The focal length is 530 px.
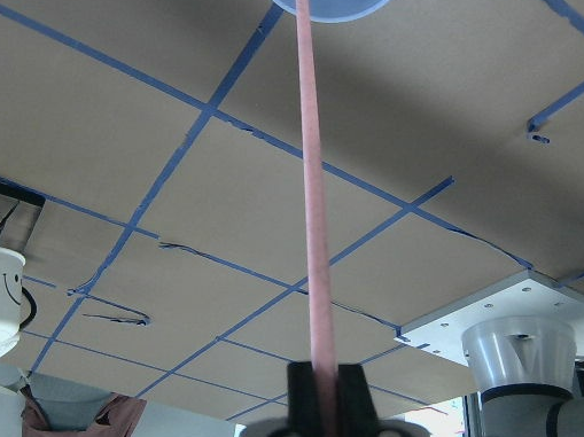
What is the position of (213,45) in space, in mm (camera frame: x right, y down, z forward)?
(-62, -138, 418)

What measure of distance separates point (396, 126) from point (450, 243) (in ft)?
0.674

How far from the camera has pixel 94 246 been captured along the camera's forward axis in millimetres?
696

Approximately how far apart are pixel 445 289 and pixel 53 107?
520 millimetres

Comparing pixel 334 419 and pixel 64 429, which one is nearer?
pixel 334 419

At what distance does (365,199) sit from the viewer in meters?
0.564

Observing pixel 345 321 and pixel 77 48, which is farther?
pixel 345 321

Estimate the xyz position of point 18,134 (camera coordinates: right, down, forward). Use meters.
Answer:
(-0.274, -0.084, 0.527)

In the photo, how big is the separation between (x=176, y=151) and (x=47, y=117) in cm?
12.4

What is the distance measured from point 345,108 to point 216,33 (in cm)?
12.8

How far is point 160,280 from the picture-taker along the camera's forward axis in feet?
2.497

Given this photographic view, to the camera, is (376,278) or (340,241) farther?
(376,278)

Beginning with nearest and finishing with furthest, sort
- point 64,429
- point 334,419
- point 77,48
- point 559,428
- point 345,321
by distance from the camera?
point 334,419 → point 77,48 → point 559,428 → point 345,321 → point 64,429

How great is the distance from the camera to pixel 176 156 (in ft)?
1.755

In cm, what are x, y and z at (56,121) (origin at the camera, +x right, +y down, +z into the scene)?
(-22.6, -9.4, 50.6)

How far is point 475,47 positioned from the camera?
399 mm

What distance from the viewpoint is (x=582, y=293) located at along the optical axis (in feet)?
2.240

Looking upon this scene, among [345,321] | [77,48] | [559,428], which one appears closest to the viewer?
[77,48]

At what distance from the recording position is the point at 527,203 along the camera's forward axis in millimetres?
547

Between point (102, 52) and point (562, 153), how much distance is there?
0.414 meters

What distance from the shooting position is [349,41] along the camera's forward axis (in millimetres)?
405

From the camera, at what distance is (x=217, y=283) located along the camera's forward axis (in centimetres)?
75.3

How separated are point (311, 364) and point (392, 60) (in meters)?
0.317
